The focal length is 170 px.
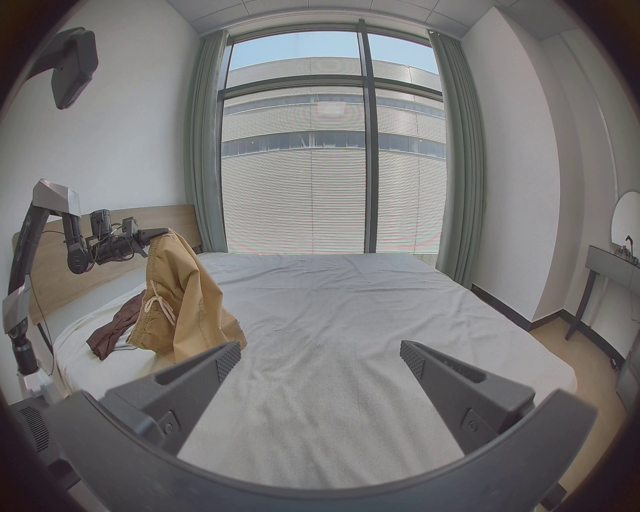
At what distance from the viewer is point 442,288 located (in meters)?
0.782

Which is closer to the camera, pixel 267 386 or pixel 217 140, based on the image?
pixel 267 386

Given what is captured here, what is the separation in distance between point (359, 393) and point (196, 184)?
182.7cm

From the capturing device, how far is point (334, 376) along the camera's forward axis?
14.29 inches

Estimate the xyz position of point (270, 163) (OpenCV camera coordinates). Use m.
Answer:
(-0.449, -0.846, 1.434)

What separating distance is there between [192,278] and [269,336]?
290 mm

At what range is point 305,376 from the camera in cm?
36.8

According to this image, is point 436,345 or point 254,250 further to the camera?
point 254,250

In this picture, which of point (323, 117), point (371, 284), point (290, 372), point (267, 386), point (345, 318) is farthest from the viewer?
point (323, 117)

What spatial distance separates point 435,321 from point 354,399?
1.381 ft

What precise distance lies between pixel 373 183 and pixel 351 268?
76.4 centimetres

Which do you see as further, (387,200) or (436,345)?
(387,200)

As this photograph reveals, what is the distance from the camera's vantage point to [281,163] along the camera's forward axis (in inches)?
56.46

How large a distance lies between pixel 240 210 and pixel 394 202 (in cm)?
142.1

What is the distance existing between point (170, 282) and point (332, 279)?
0.747m

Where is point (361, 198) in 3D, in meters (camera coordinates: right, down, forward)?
(0.386, -0.530, 1.514)

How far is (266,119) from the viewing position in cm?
133.0

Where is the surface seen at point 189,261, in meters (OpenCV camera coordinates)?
(-0.319, 0.014, 0.363)

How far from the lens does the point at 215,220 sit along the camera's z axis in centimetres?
141.6

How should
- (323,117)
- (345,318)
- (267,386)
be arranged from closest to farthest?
(267,386)
(345,318)
(323,117)

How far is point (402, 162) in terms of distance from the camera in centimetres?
132.4

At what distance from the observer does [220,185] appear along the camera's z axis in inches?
58.15

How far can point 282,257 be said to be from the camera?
1355mm
